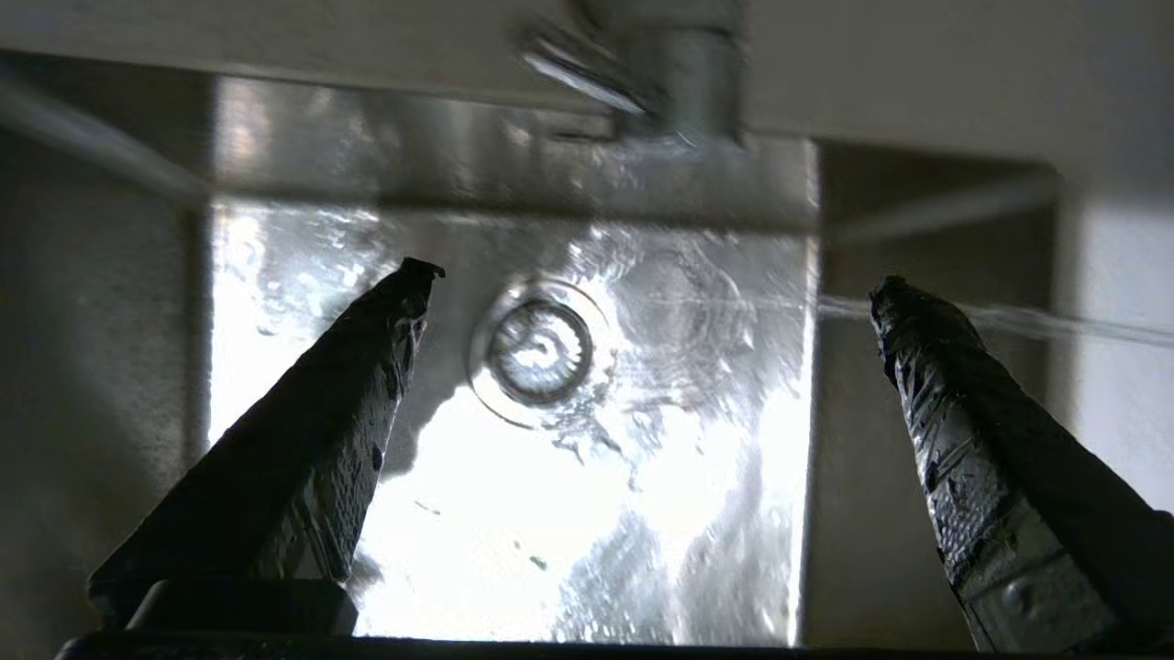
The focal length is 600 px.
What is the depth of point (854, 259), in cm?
42.5
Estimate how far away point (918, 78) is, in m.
0.29
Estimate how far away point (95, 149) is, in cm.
30.8
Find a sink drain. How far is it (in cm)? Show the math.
Location: (538, 354)
Opposite edges: (501, 416), (585, 294)
Size in the image = √((585 - 501)² + (416 - 294)²) = 148 px
True size ≈ 11.6 cm
Depth = focal length × true size / size in the image = 600 × 11.6 / 148 = 47.0 cm
